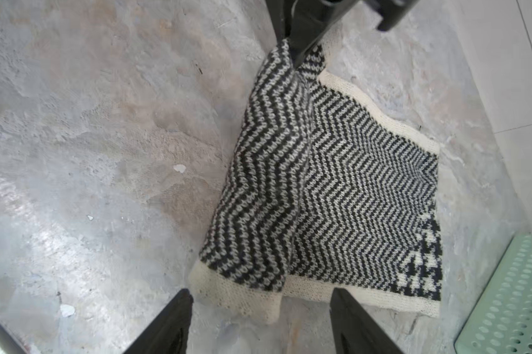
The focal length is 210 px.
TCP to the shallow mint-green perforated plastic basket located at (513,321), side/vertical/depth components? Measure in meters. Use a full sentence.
In the end effector's own frame, reaching the shallow mint-green perforated plastic basket takes a move of 0.351 meters right, 0.223 meters down and 0.117 meters forward.
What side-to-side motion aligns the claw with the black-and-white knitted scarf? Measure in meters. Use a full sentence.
Laterally, the black-and-white knitted scarf lies away from the gripper tips by 0.060 meters right.
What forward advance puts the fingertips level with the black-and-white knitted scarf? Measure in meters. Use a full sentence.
Along the tool axis, the black-and-white knitted scarf sits beyond the tool tip by 0.113 meters.
